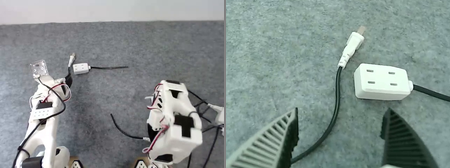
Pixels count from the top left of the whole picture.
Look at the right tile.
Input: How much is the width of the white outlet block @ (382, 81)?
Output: roughly 3.1 cm
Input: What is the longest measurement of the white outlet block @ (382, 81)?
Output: roughly 5.6 cm
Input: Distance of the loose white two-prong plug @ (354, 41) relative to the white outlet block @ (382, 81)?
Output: roughly 5.0 cm
